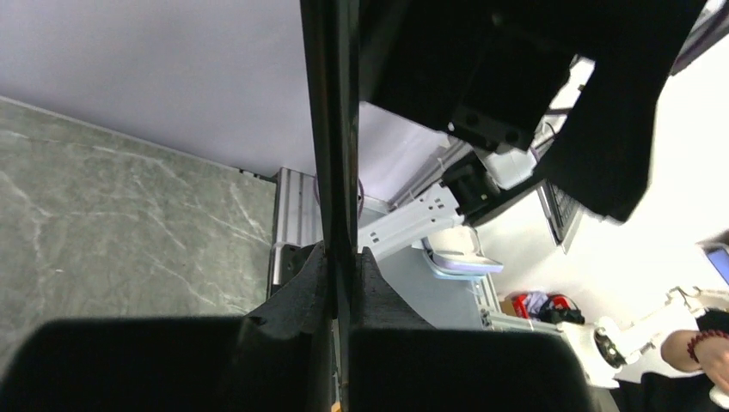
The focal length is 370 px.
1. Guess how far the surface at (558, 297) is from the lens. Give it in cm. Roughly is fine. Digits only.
210
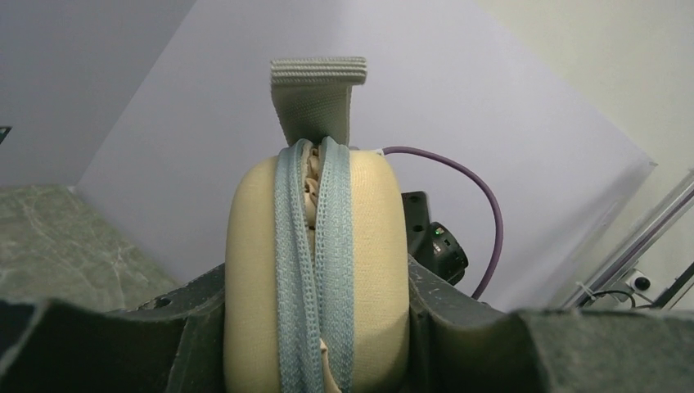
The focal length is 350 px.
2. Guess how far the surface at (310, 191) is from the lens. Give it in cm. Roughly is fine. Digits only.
9
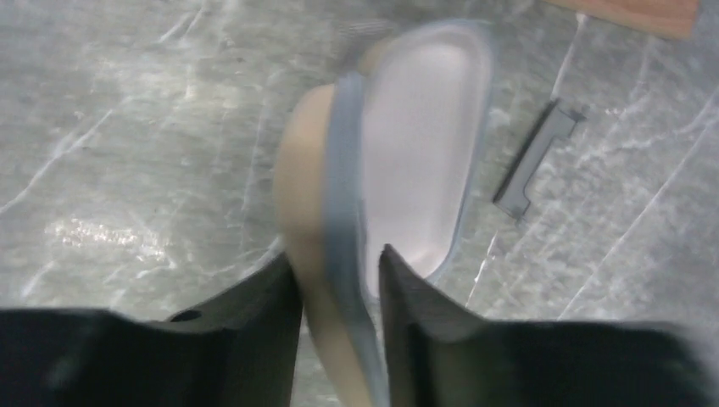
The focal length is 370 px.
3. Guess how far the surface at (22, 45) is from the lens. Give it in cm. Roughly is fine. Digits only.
20
